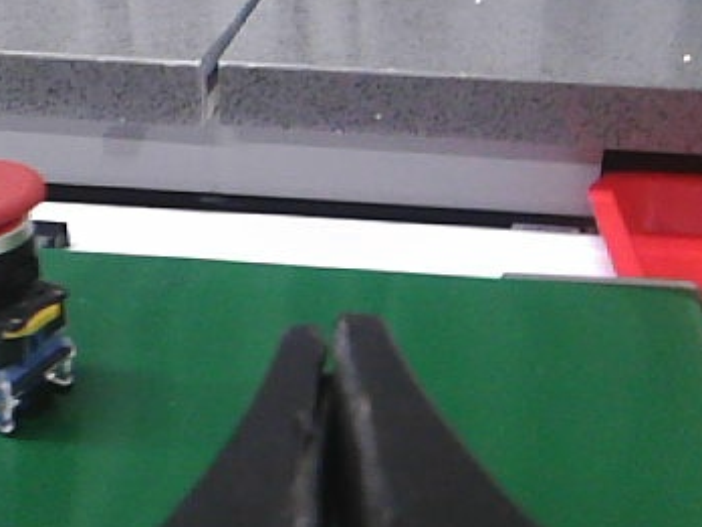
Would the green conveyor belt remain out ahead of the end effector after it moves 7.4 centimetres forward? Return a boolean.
true
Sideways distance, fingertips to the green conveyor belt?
8.3 centimetres to the right
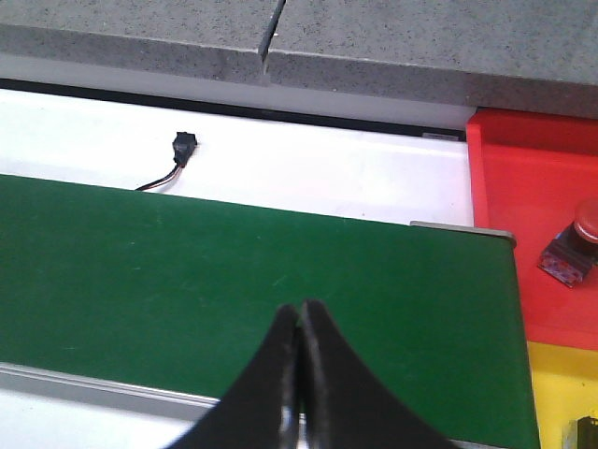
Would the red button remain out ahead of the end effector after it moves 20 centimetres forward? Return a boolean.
true
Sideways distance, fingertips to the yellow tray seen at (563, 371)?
19.8 centimetres to the right
